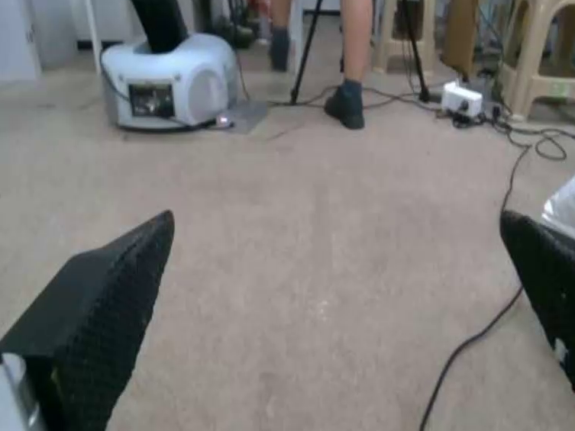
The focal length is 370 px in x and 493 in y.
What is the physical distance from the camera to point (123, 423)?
1.975ft

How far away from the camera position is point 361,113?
1526 mm

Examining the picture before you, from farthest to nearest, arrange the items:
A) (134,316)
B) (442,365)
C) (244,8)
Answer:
(244,8) > (442,365) > (134,316)

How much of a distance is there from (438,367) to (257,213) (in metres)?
0.573

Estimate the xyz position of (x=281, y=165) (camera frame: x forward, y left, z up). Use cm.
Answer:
(127.7, 2.0, 12.7)

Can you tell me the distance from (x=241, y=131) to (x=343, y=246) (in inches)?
28.19

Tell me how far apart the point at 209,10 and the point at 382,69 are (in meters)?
1.291

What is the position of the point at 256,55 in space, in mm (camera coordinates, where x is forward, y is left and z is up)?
(2423, 202, 778)

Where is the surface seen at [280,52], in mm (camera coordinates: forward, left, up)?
(1988, 36, 652)

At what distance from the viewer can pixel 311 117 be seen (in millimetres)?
1610

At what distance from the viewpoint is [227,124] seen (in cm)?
151.7

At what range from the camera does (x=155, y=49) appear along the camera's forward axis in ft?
4.922

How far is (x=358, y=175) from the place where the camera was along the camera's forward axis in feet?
4.014

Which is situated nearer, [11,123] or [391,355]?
[391,355]

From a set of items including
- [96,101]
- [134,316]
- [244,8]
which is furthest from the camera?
[244,8]

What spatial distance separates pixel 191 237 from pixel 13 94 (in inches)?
59.24

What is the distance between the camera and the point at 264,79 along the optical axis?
2.017 meters

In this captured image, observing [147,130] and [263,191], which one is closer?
[263,191]

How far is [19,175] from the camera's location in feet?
4.061

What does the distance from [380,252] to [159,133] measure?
3.239 ft

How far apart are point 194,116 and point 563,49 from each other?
1.569 m

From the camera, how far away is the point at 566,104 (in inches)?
63.91
